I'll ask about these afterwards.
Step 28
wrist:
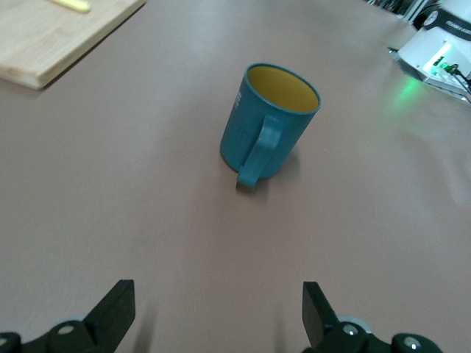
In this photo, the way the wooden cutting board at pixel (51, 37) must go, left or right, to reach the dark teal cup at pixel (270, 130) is right.
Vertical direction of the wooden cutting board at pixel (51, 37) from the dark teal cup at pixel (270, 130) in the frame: up
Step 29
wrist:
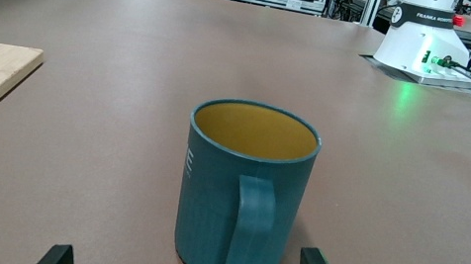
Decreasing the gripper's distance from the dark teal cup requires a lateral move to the right.
